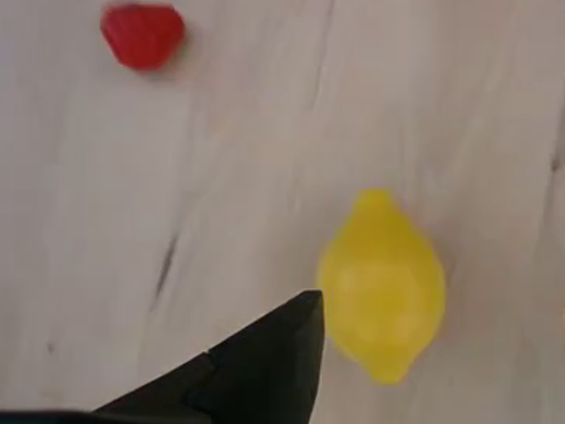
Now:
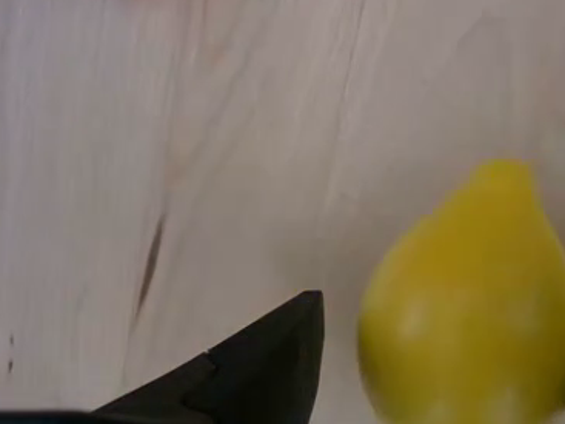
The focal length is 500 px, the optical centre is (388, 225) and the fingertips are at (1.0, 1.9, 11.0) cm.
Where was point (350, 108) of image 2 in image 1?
[305, 159]
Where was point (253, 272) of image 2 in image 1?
[243, 264]
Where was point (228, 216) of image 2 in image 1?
[225, 230]
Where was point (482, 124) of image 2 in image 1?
[388, 168]
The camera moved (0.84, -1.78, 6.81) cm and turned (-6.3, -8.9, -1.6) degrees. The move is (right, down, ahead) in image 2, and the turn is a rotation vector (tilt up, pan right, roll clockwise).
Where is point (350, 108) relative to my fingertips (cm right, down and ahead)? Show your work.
Match in image 1: (305, 159)
Lens distortion: small
Without the rotation = (305, 159) rotated by (6.3, 8.9, 1.6) degrees = (385, 102)
Parallax in x = 385 - 350 = 35 px
Pixels from centre = 385 - 388 = -3 px
Depth = (focal length · move right - pixels from centre · move ahead) / parallax = (500 · 0.84 - (-3) · 6.81) / 35 = (420 - (-20.43)) / 35 = 440.43 / 35 = 12.6 cm
Right of the camera = (x - centre x) · depth / focal length = (350 - 388) · 12.6 / 500 = -1.0 cm
Down from the camera = (y - centre y) · depth / focal length = (108 - 225) · 12.6 / 500 = -2.9 cm
From the fingertips = (right, down, depth) - fingertips = (-1.0, -2.9, 12.6) - (1.0, 1.9, 11.0) = (-2.0, -4.8, 1.6) cm
If I closed now, would that point be between the fingertips? no
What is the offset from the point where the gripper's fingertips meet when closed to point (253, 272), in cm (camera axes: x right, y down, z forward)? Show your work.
Match in image 1: (243, 264)
Lens distortion: small
Without the rotation = (243, 264) rotated by (6.3, 8.9, 1.6) degrees = (324, 206)
Parallax in x = 324 - 253 = 71 px
Pixels from centre = 324 - 388 = -64 px
Depth = (focal length · move right - pixels from centre · move ahead) / parallax = (500 · 0.84 - (-64) · 6.81) / 71 = (420 - (-435.84)) / 71 = 855.84 / 71 = 12.1 cm
Right of the camera = (x - centre x) · depth / focal length = (253 - 388) · 12.1 / 500 = -3.3 cm
Down from the camera = (y - centre y) · depth / focal length = (272 - 225) · 12.1 / 500 = 1.1 cm
From the fingertips = (right, down, depth) - fingertips = (-3.3, 1.1, 12.1) - (1.0, 1.9, 11.0) = (-4.3, -0.8, 1.1) cm
If I closed now, would that point be between the fingertips? maybe
